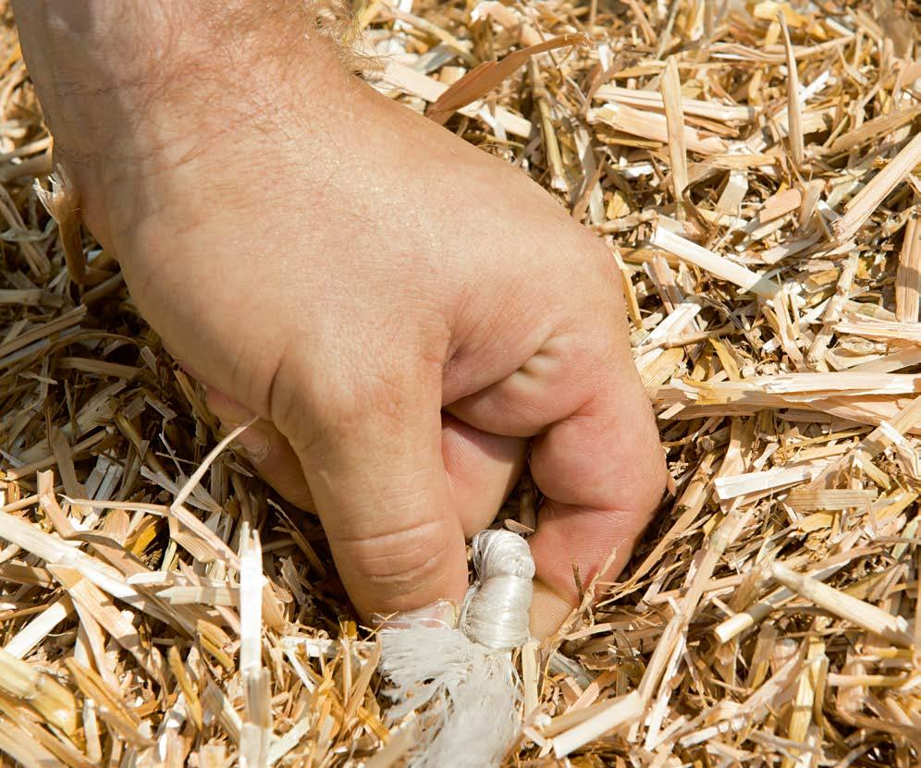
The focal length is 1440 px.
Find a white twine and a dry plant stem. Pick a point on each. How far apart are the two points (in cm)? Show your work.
White twine: pixel (499, 591), depth ≈ 24.9 cm
Dry plant stem: pixel (793, 101), depth ≈ 28.2 cm
Difference across the image ≈ 10.8 cm
Depth difference = 28.2 - 24.9 = 3.3 cm
Total distance = √(difference across the image² + depth difference²) = √(10.8² + 3.3²) = 11.3 cm
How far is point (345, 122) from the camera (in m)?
0.228
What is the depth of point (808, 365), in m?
0.259
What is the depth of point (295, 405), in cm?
22.4
